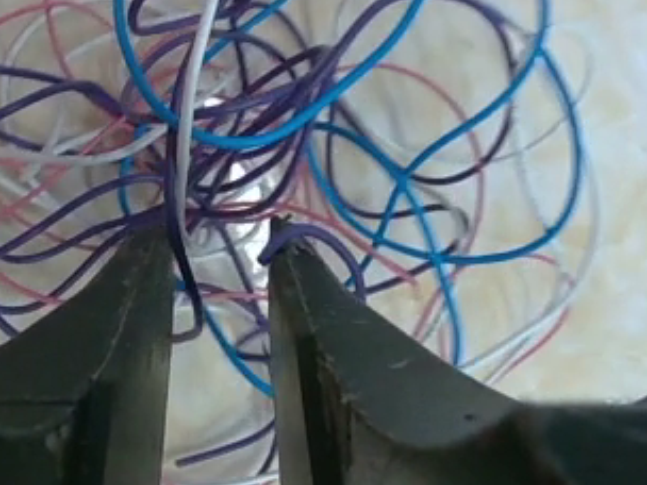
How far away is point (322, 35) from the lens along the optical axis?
21.9 cm

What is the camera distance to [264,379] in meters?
0.221

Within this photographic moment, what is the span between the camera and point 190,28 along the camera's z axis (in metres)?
0.203

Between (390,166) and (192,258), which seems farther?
(390,166)

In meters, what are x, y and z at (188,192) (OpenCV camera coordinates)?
(-0.033, -0.012, 0.203)

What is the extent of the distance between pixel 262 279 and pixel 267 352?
0.019m

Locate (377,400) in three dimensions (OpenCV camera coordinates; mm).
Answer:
(4, 14, 76)

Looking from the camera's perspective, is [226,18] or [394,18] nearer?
[226,18]

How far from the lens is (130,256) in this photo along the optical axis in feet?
0.407

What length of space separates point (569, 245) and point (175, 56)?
0.444 feet

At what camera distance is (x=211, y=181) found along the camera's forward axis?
0.679 ft

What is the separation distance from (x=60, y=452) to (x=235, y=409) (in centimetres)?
17.2

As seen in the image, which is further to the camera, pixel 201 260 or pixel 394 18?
pixel 394 18

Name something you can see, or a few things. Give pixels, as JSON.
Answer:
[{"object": "cables", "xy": [224, 115]}]

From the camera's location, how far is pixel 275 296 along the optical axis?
117mm

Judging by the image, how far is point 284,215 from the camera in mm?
217

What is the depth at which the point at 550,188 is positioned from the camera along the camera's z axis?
259mm

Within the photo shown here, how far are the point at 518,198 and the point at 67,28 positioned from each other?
14.0cm
